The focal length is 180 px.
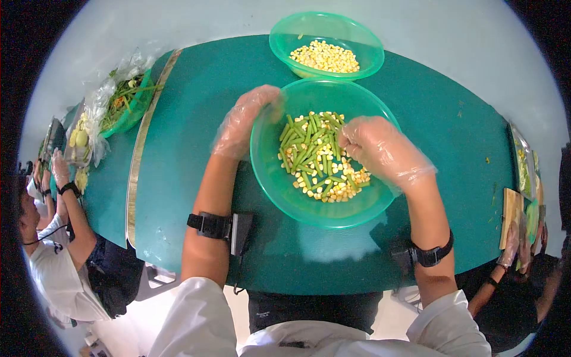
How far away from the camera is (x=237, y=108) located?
0.767 feet

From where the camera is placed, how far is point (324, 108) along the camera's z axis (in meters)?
0.32

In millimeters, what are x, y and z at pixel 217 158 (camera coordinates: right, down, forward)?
(-116, -46, 253)

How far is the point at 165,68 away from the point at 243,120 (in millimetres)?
419

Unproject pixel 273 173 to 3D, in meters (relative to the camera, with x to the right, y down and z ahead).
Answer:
(-0.038, -0.026, 0.306)

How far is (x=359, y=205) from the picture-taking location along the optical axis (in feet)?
1.01

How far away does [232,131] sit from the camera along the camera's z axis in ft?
0.80

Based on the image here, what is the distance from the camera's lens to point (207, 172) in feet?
0.83

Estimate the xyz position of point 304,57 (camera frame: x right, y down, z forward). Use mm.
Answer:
(19, -295, 334)

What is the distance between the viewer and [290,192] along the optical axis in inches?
12.01

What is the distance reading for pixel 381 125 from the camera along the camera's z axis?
207mm

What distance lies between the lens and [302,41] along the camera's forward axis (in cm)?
34.1

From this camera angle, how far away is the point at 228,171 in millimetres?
261
